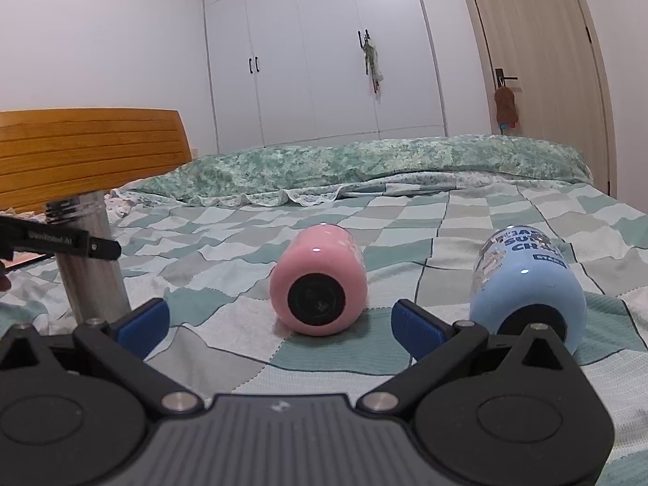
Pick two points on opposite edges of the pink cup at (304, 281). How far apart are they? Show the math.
Actual size ≈ 7.8 cm
Opposite edges: (269, 286), (365, 274)
Apparent size = √((365 − 269)² + (286 − 274)²) = 97 px
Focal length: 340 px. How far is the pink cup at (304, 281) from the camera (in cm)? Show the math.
Distance from the camera = focal length × actual size ÷ apparent size = 340 × 7.8 ÷ 97 = 27.3 cm
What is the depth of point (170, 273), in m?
0.476
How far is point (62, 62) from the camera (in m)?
1.444
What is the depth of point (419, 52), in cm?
185.8
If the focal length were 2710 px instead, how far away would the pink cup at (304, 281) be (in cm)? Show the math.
Distance from the camera = focal length × actual size ÷ apparent size = 2710 × 7.8 ÷ 97 = 217.9 cm
